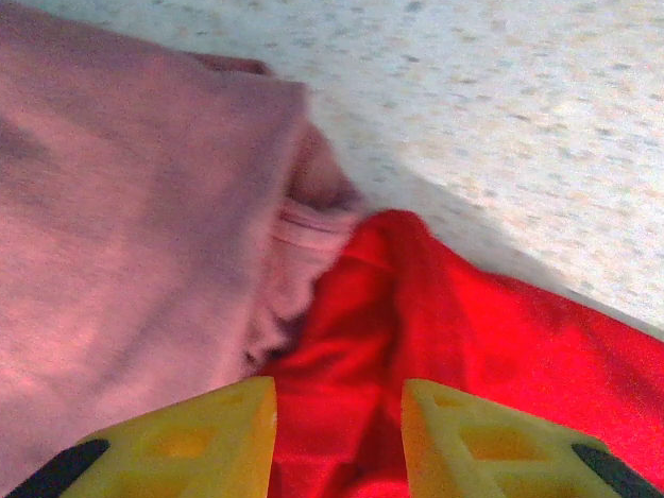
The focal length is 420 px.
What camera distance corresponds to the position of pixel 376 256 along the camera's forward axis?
132 mm

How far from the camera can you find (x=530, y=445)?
0.209ft

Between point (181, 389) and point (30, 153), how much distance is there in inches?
2.90

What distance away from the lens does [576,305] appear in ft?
0.57

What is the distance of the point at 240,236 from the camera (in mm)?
113

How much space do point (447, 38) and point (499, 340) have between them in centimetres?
10.9

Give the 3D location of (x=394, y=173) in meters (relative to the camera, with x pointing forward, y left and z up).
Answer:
(0.149, -0.023, 0.027)

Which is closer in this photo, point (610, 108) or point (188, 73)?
point (188, 73)

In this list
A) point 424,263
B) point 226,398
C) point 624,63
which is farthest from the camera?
point 624,63

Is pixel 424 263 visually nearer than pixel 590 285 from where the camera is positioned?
Yes

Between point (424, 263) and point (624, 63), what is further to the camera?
point (624, 63)

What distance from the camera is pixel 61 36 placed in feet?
0.32

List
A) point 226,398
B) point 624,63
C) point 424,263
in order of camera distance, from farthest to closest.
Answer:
point 624,63, point 424,263, point 226,398

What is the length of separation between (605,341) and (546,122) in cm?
9.7

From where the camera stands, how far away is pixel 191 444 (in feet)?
0.23

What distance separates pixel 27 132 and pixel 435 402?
0.11 meters

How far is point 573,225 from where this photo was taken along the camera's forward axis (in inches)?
6.83

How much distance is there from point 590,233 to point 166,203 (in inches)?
6.66

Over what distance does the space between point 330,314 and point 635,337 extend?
0.15 m

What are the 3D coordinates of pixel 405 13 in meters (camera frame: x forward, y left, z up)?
(0.139, -0.025, 0.080)

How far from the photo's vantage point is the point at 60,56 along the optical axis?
9.7cm

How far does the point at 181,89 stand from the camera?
0.10 metres

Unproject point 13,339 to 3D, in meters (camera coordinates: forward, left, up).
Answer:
(0.110, 0.085, -0.024)
